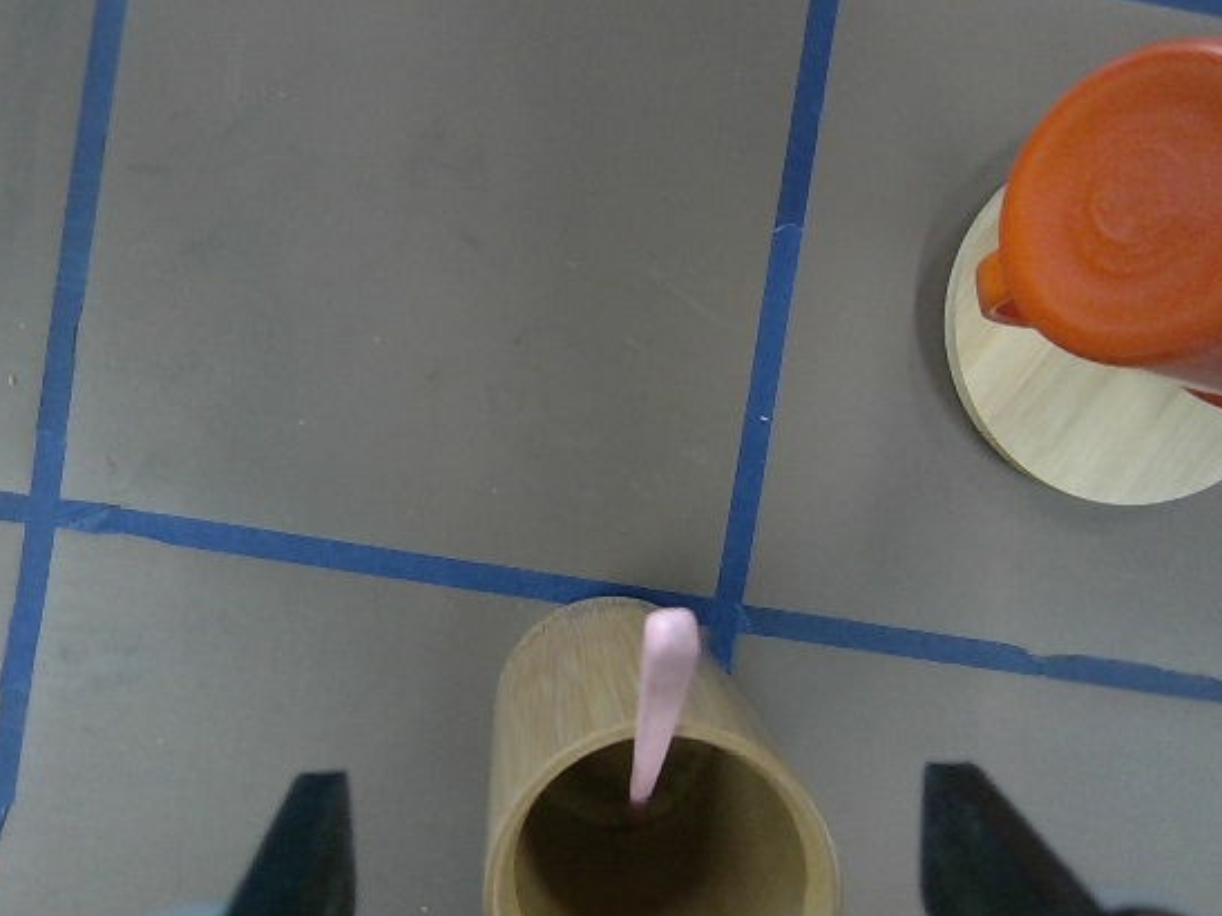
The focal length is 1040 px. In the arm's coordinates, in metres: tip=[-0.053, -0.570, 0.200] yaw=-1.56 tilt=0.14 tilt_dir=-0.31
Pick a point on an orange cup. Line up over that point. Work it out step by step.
Orange cup: pixel (1127, 255)
Spot straight below the gripper: (572, 622)
Offset right in the picture ≈ 0.107 m
Offset up in the picture ≈ 0.091 m
Picture right, in the arm's axes = (cos(yaw), sin(yaw)) = (cos(-1.56), sin(-1.56)) = (0.011, -1.000)
Picture up, in the arm's axes = (-sin(yaw), cos(yaw)) = (1.000, 0.011)
Move = offset right × picture right + offset up × picture up = 0.107 × (0.011, -1.000) + 0.091 × (1.000, 0.011) = (0.092, -0.106) m
Goal = tip + move = (-0.053, -0.570) + (0.092, -0.106) = (0.039, -0.676) m
Length of the move = √(0.092² + (-0.106)²) = 0.140 m
Lined up before moving (within 0.02 m)? 0.140 ≥ 0.02, so no
